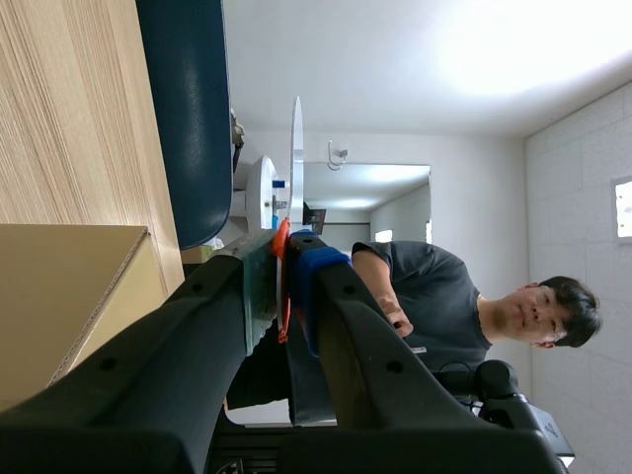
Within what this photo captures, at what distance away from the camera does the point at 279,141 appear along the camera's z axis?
2624 mm

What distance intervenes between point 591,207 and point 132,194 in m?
2.377

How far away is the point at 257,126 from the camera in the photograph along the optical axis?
255.9 centimetres

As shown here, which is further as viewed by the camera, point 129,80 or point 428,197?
point 428,197

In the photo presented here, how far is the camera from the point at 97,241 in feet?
0.590

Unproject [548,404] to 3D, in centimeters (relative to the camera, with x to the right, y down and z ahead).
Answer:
(140.1, 105.1, 235.9)

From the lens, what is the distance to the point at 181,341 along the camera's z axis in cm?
7.1

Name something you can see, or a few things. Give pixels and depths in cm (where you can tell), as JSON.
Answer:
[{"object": "person", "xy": [435, 295], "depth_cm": 107.7}, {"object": "disc", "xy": [295, 148]}]

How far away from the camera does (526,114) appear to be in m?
2.294

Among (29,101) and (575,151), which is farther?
(575,151)

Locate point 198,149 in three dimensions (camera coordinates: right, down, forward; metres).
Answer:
(-0.178, -0.123, 0.560)

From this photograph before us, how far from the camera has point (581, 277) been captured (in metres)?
2.148

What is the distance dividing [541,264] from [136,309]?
108.32 inches

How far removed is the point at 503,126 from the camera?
2.506m

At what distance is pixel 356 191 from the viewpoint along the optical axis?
3.101 metres

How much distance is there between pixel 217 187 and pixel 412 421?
0.583 meters

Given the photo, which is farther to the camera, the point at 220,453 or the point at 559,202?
the point at 559,202

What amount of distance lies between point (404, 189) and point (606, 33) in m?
1.652
